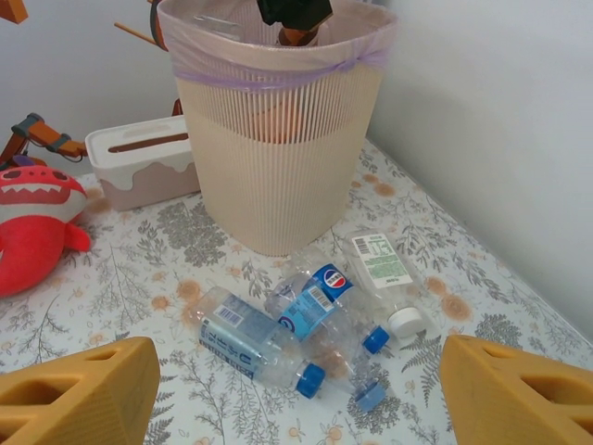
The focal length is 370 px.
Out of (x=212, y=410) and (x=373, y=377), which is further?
(x=373, y=377)

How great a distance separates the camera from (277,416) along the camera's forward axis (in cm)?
37.8

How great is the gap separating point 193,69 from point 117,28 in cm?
33.8

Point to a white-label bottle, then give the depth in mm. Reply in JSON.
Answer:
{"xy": [380, 264], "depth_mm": 490}

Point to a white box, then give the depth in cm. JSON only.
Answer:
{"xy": [139, 162], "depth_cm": 54.8}

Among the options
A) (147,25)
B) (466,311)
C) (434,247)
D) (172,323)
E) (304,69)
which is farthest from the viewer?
(147,25)

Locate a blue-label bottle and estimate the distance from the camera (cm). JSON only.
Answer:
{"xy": [243, 336], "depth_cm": 38.5}

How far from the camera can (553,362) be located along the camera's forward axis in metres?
0.075

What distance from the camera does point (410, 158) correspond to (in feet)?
2.584

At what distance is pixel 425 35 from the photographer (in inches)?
26.59

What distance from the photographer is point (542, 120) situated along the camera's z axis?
51.4 centimetres

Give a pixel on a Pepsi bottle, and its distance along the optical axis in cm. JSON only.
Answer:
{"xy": [315, 297], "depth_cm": 40.1}

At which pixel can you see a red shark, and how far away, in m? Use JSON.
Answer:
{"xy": [32, 222], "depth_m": 0.466}

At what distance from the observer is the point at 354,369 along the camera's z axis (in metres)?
0.420

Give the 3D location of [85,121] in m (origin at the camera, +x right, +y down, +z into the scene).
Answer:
(-0.396, -0.186, 0.677)

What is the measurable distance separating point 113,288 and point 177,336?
120 mm

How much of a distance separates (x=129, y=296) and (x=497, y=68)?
0.630m

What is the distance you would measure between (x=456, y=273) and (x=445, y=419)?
0.724ft

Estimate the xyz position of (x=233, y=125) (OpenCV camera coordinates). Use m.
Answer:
(-0.069, -0.105, 0.398)

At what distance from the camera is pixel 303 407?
1.269ft

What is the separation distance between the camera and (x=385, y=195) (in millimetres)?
674

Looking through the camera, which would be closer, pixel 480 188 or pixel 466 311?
pixel 466 311
